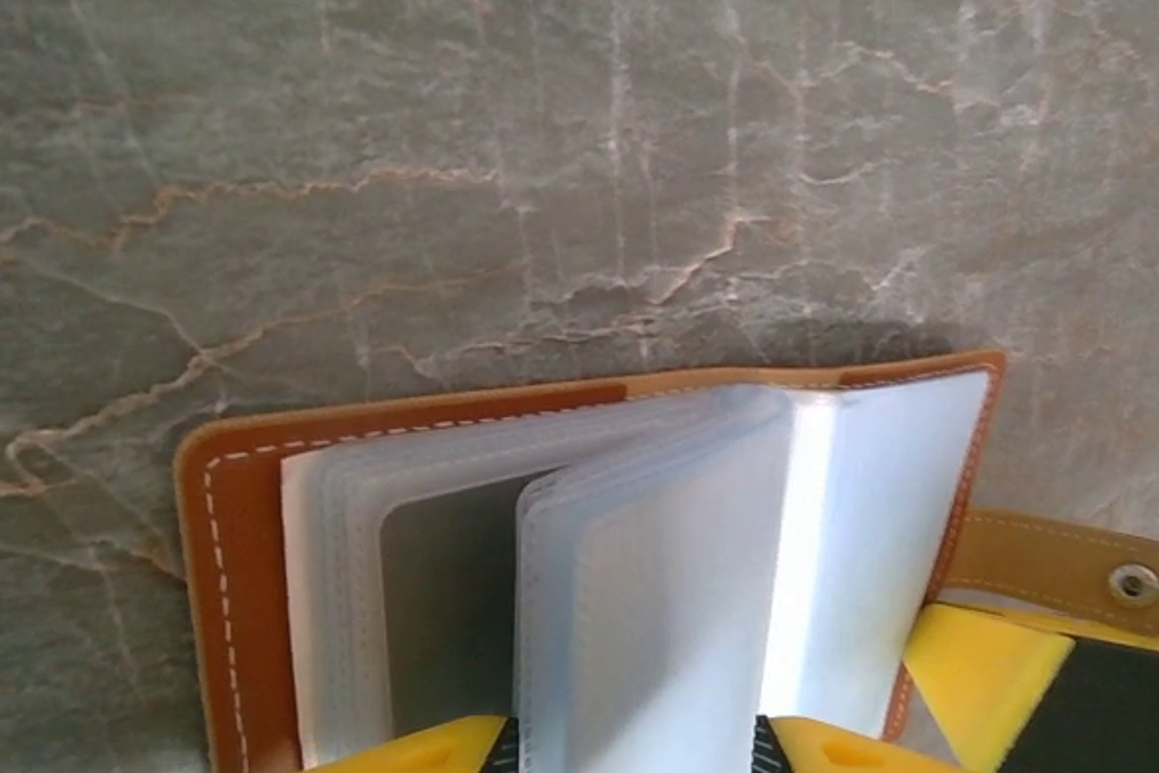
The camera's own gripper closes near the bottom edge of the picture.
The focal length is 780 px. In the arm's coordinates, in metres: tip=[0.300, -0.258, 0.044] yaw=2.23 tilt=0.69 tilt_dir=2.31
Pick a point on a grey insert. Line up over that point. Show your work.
Grey insert: at (442, 601)
Going straight down, the gripper lands at: (600, 720)
Gap right in the picture ≈ -0.015 m
Gap up in the picture ≈ 0.020 m
Picture right, in the arm's axes = (cos(yaw), sin(yaw)) = (cos(2.23), sin(2.23)) = (-0.612, 0.790)
Picture up, in the arm's axes = (-sin(yaw), cos(yaw)) = (-0.790, -0.612)
Move = gap right * picture right + gap up * picture up = -0.015 * (-0.612, 0.790) + 0.020 * (-0.790, -0.612) = (-0.007, -0.024) m
Target = tip + move = (0.300, -0.258) + (-0.007, -0.024) = (0.293, -0.282) m
Length of the move = sqrt((-0.007)^2 + (-0.024)^2) = 0.025 m
Lined up before the move (within 0.02 m)? 0.025 >= 0.02, so no
